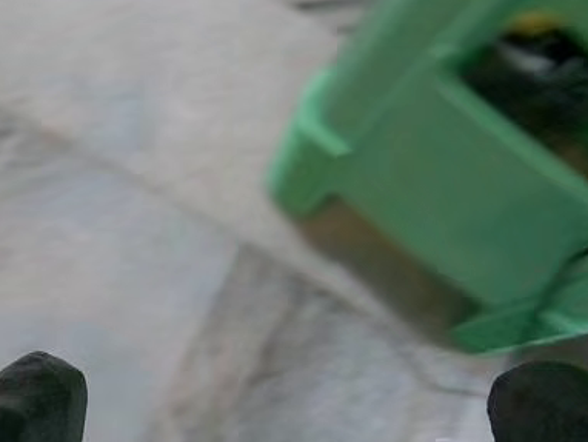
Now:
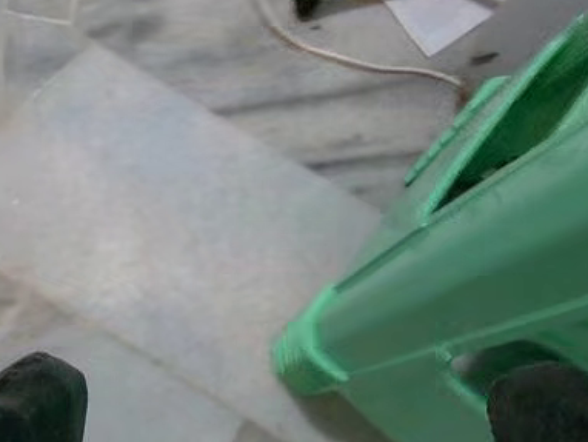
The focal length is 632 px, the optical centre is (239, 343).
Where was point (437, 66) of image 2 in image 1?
out of view
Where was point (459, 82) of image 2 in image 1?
out of view
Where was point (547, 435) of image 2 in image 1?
on the gripper
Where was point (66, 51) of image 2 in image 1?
out of view
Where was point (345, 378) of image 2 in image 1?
[344, 149]
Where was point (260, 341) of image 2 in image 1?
[255, 169]
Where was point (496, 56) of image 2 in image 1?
out of view
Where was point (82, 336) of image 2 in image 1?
[81, 165]
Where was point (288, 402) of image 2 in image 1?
[284, 226]
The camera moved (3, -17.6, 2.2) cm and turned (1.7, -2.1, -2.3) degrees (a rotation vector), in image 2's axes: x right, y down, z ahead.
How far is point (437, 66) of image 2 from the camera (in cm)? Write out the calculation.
Match in image 1: out of view, so can't triangulate
Depth ≈ 80.7 cm
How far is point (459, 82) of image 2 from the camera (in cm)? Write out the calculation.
Match in image 1: out of view, so can't triangulate
Depth ≈ 79.5 cm
